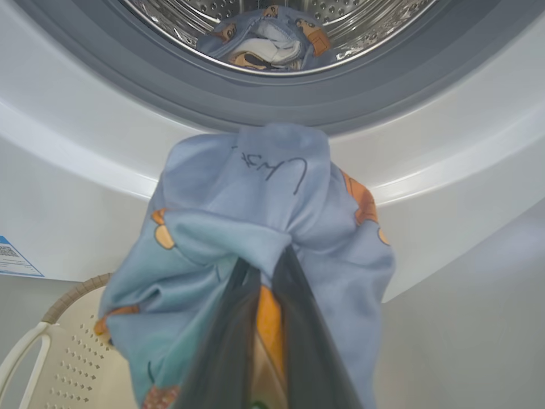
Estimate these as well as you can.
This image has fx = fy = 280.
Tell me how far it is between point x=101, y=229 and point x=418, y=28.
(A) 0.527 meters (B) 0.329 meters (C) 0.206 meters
(B)
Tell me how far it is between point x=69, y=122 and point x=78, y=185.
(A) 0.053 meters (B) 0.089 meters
(A)
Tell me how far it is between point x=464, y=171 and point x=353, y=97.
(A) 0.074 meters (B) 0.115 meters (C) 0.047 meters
(B)
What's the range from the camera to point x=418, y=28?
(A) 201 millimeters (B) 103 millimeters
(A)
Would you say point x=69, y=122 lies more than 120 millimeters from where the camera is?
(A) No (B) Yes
(B)
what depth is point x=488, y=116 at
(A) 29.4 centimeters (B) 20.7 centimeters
(B)
